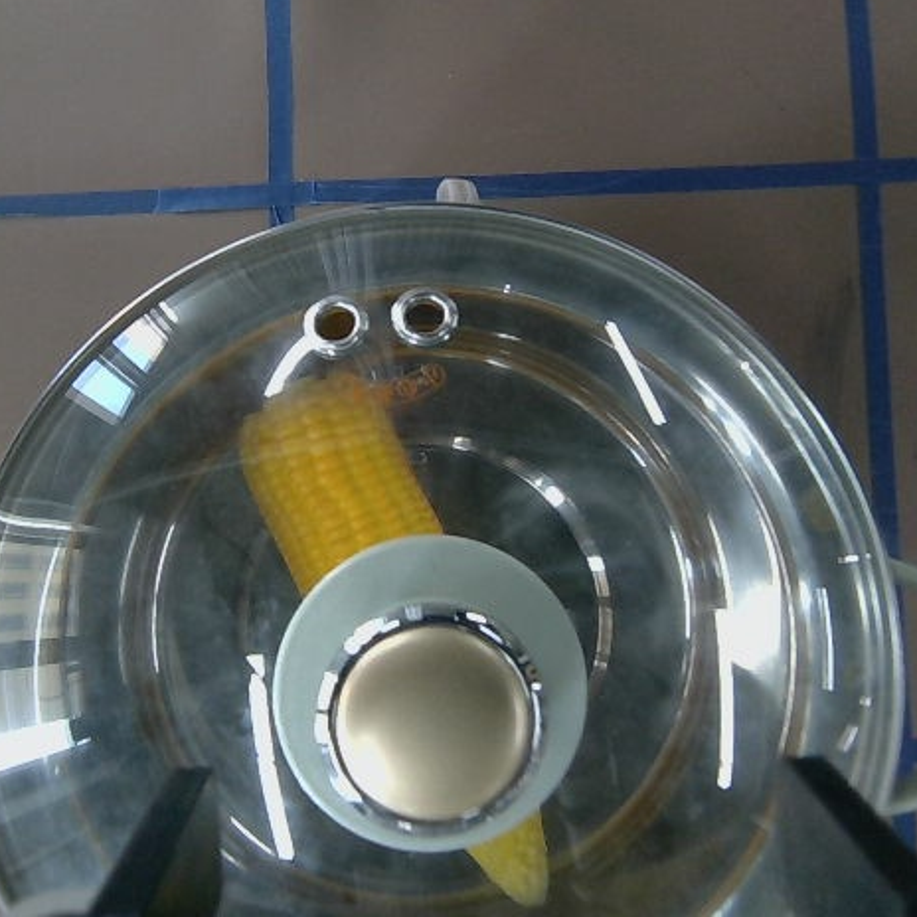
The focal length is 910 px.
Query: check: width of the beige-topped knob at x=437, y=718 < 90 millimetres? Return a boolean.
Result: true
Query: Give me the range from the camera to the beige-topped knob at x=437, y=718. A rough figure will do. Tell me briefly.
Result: Looks like 166 millimetres.
